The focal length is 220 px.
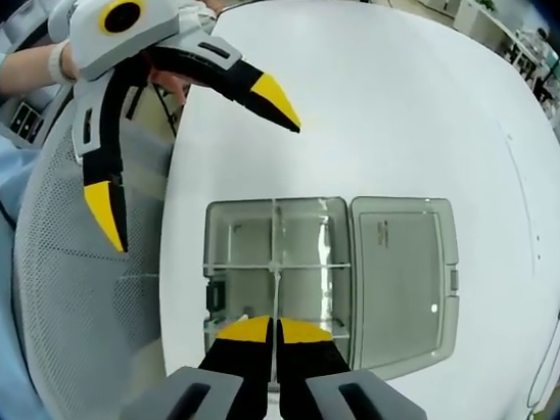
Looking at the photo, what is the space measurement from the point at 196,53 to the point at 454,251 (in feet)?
0.904

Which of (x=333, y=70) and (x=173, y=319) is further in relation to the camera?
(x=333, y=70)

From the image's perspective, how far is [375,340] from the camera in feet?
0.486

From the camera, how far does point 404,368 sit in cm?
13.1

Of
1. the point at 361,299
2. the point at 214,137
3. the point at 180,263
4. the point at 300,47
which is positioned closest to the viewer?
the point at 361,299

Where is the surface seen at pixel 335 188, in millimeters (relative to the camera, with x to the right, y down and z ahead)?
(57, -22, 218)

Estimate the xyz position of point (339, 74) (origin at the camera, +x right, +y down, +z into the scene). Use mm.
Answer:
(89, -203, 267)

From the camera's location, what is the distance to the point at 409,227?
0.570ft

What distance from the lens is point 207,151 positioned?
247 millimetres

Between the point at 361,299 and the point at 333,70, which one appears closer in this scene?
the point at 361,299

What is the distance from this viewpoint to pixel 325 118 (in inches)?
9.63

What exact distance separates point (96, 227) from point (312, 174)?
25.2cm

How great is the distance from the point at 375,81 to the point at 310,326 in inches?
12.87

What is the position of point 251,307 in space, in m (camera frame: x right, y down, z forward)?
(-0.027, 0.092, 0.191)

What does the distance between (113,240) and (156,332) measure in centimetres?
20.9

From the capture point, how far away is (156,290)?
242 mm

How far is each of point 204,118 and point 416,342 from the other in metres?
0.360

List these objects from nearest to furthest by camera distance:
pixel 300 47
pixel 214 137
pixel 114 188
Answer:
1. pixel 114 188
2. pixel 214 137
3. pixel 300 47

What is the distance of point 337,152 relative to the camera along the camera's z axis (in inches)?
9.03

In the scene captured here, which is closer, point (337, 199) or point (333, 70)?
point (337, 199)

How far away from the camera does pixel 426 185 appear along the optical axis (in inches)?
8.21

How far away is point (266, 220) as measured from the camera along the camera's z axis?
0.214 m

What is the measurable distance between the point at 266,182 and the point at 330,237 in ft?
0.286
